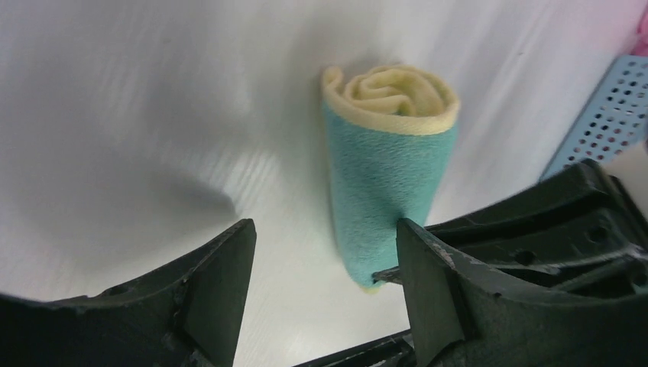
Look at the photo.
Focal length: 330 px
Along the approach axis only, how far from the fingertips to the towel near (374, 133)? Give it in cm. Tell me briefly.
1.9 cm from the fingertips.

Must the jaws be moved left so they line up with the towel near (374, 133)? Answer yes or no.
no

